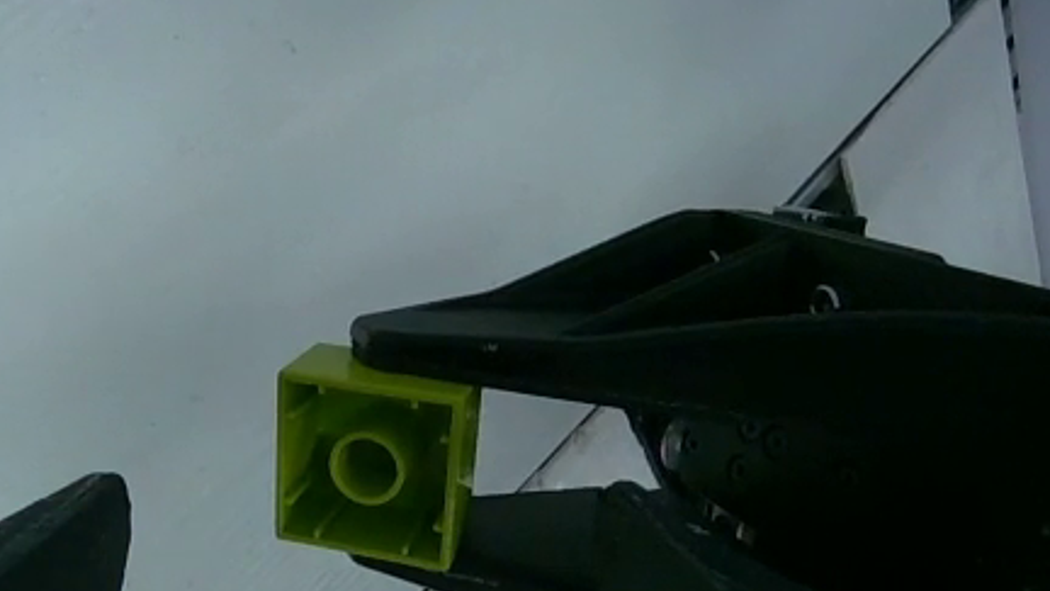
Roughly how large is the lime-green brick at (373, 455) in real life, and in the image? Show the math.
Actual size: about 3.4 cm
Opposite edges: (277, 435), (472, 477)
Size in pixels = sqrt((472 - 277)^2 + (477 - 435)^2) = 199 px
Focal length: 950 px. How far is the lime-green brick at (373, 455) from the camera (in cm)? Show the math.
Depth = focal length * actual size / size in pixels = 950 * 3.4 / 199 = 16.2 cm
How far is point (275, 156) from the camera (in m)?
0.336
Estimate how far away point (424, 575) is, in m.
0.167
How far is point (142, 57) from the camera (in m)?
0.301
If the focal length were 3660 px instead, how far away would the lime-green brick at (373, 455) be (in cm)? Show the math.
Depth = focal length * actual size / size in pixels = 3660 * 3.4 / 199 = 62.5 cm
